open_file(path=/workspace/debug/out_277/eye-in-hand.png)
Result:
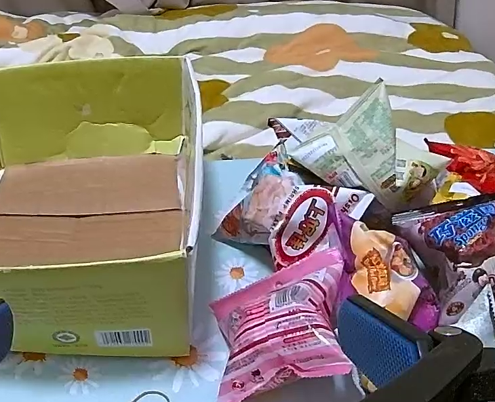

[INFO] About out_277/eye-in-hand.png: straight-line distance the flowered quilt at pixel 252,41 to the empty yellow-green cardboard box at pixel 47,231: 91.8 centimeters
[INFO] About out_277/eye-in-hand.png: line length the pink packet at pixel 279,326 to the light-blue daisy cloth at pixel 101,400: 15.7 centimeters
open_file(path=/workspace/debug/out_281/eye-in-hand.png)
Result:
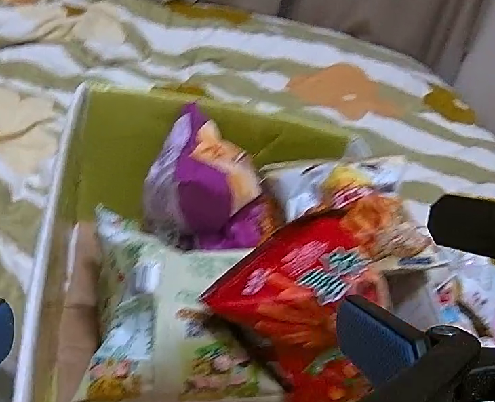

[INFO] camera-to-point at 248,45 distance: 118.2 centimeters
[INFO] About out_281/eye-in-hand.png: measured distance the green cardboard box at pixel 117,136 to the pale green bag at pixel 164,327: 20.3 centimeters
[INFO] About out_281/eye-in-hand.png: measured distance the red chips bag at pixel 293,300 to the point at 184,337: 5.7 centimeters
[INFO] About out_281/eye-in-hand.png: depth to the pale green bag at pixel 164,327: 24.5 centimeters
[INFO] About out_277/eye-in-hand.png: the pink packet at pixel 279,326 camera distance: 34.6 centimeters
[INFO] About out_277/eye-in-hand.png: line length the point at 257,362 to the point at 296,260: 12.5 centimeters
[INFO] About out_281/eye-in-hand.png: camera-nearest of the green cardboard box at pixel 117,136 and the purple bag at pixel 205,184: the purple bag
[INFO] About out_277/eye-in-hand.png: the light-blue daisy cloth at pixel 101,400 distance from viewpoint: 37.1 centimeters
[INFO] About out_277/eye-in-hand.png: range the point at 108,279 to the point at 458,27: 167.8 centimeters
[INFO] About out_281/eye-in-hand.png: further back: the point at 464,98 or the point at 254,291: the point at 464,98
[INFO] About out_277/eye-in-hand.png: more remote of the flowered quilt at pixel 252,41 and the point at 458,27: the point at 458,27
